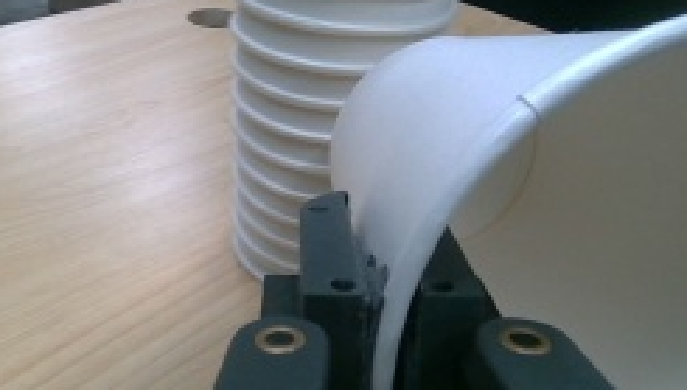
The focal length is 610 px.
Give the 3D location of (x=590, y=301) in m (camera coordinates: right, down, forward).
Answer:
(0.068, 0.030, 0.173)

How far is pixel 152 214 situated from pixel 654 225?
23.7 cm

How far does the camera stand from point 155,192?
33.0 cm

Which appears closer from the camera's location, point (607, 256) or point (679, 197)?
point (679, 197)

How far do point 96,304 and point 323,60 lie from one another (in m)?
0.15

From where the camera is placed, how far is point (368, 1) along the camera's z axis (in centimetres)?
20.3

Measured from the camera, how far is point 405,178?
0.09 metres

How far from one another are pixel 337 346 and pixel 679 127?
0.322 ft

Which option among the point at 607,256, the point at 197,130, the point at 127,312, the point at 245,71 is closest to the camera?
the point at 607,256

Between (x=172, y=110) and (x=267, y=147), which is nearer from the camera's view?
(x=267, y=147)

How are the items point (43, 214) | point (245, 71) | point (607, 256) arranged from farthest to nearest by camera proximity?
1. point (43, 214)
2. point (245, 71)
3. point (607, 256)

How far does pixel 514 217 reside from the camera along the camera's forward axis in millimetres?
188

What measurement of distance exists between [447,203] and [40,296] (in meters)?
0.24

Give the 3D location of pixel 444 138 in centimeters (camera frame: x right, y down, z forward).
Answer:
(1.4, -0.8, 8.6)

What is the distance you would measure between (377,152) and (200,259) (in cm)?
18.8

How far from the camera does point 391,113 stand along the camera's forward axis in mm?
130

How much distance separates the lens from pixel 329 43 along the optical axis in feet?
0.69

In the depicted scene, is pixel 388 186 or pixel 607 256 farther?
pixel 607 256

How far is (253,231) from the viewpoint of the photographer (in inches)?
10.62

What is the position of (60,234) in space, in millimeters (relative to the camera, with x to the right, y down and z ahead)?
(-141, 20, 293)

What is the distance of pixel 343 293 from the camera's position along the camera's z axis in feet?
0.26

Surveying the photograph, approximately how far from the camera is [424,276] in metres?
0.08

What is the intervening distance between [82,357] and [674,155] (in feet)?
0.70
